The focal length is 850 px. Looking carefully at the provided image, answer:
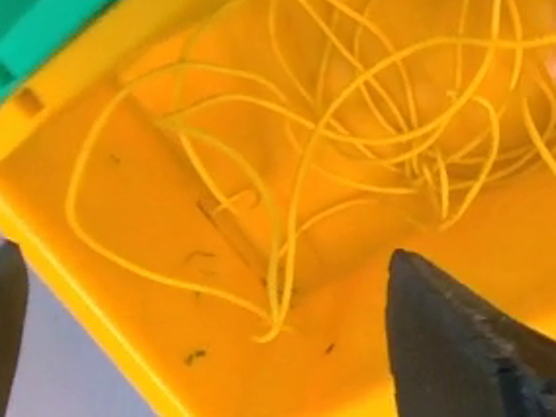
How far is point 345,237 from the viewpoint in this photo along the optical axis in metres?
0.280

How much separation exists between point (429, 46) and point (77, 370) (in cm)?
19.1

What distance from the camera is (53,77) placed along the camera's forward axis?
19.2cm

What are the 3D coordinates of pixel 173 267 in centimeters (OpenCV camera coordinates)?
(-3.2, 1.7, 25.4)

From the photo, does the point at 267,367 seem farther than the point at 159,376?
Yes

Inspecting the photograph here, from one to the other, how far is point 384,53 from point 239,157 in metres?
0.057

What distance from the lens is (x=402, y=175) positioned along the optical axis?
26.4 centimetres

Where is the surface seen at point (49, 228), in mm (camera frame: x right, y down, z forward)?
(-60, 5, 219)

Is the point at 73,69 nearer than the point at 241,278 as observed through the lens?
Yes

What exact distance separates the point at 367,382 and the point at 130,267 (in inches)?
2.79

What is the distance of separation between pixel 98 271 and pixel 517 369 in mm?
151

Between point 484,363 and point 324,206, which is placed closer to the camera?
point 484,363

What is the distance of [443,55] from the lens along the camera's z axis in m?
0.246

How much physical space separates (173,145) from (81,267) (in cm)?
7.2

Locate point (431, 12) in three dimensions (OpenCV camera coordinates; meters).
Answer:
(0.043, -0.056, 0.242)

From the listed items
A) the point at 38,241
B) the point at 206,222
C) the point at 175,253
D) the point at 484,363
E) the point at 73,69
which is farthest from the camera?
the point at 206,222

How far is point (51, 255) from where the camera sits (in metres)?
0.217

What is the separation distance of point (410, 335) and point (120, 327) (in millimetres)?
112

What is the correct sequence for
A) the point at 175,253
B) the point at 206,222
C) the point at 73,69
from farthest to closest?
the point at 206,222
the point at 175,253
the point at 73,69

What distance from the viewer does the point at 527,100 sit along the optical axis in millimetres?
245

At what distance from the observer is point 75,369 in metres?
0.337

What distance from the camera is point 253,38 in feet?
0.844

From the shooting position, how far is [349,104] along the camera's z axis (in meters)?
0.259
